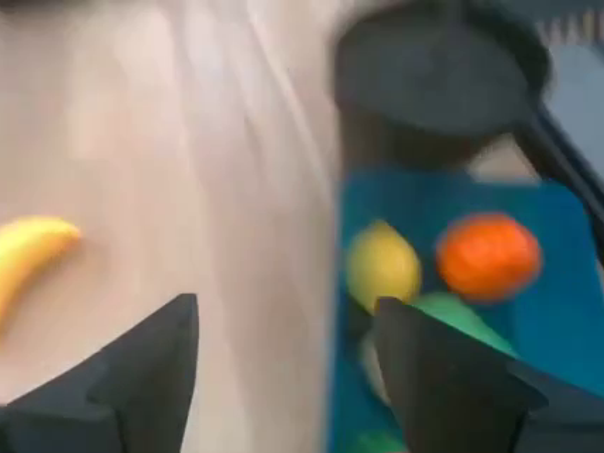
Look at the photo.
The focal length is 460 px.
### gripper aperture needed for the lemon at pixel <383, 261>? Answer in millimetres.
Probably around 45 mm.

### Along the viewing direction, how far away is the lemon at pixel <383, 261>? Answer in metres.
0.256 m, roughly.

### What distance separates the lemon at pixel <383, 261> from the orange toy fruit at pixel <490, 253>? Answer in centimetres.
I'd say 5.8 cm.

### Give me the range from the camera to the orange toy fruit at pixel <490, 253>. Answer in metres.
About 0.249 m from the camera.

